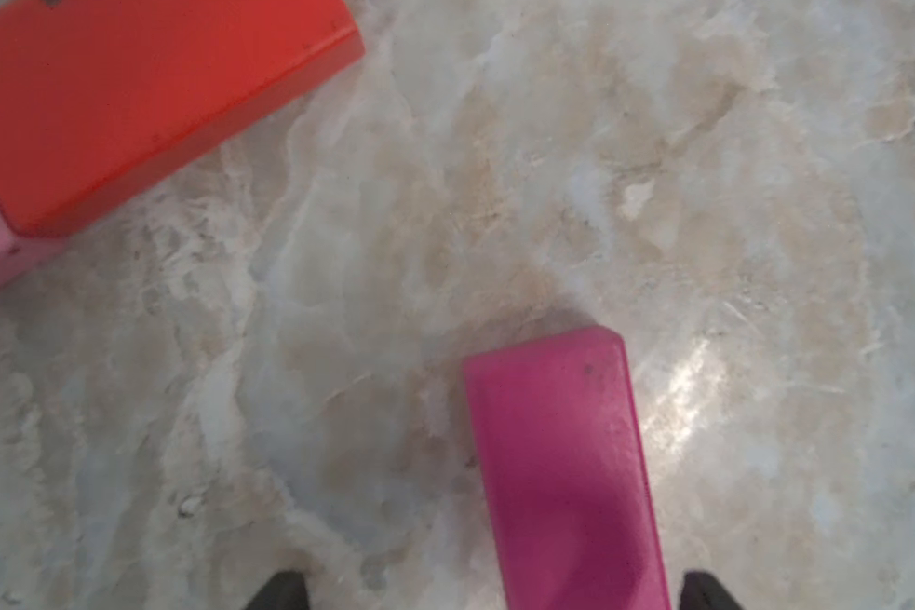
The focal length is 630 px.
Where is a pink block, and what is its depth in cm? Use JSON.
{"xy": [580, 567], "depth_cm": 10.6}
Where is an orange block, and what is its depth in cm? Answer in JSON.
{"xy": [90, 86], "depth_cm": 9.8}
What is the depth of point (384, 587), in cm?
12.0
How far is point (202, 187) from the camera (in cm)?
11.4
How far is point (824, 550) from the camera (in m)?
0.13
